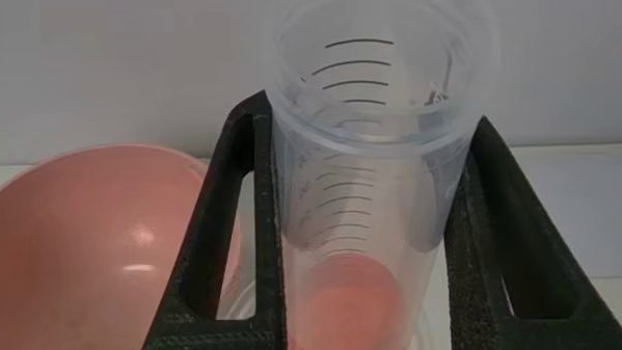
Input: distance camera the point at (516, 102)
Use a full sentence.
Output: The point at (516, 102) has a depth from the camera of 0.459 m.
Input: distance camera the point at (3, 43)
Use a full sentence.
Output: The estimated depth of the point at (3, 43) from the camera is 0.410 m.
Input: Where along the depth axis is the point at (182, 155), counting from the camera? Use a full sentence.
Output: Along the camera's viewing axis, the point at (182, 155) is 0.378 m out.
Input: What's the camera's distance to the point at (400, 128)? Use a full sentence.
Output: The distance between the lens and the point at (400, 128) is 0.093 m.
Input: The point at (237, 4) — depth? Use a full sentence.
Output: From the viewpoint of this photo, the point at (237, 4) is 0.398 m away.
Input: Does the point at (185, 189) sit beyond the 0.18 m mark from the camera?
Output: yes
